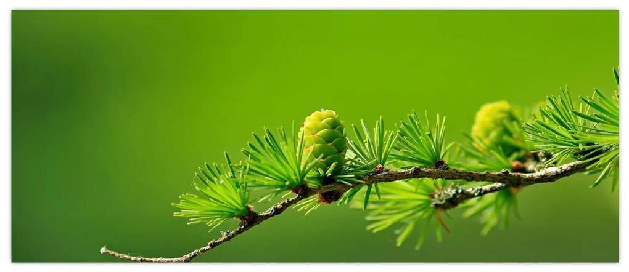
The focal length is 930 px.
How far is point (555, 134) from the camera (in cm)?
34.5
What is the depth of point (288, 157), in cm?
31.7
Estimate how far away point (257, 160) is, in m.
0.320
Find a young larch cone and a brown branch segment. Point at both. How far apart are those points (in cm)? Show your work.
Young larch cone: at (324, 138), depth ≈ 32.6 cm
Brown branch segment: at (391, 176), depth ≈ 32.2 cm
Gap across the image ≈ 2.7 cm
Depth gap = 32.6 - 32.2 = 0.4 cm
Distance = sqrt(gap across the image^2 + depth gap^2) = sqrt(2.7^2 + 0.4^2) = 2.7 cm
